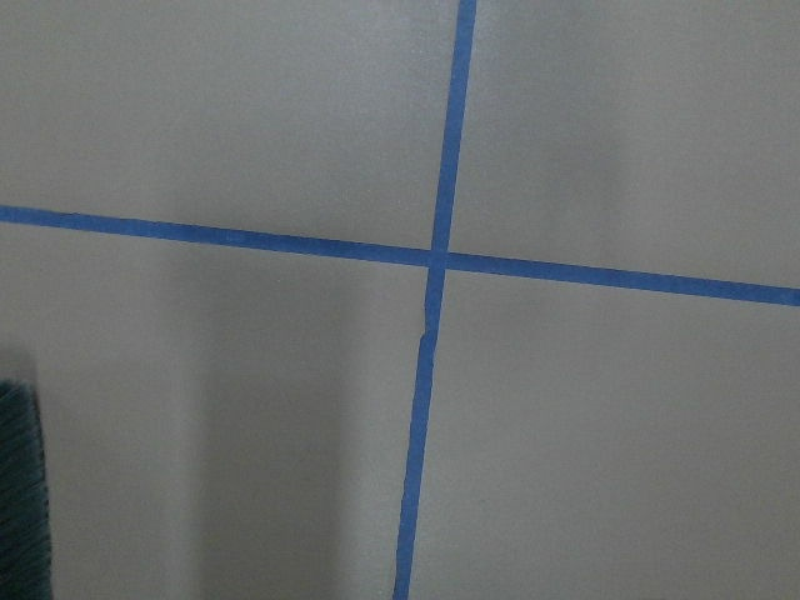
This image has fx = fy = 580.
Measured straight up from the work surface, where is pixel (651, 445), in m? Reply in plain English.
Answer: It's 0.000 meters up.
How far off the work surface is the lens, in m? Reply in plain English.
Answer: It's 0.337 meters up.
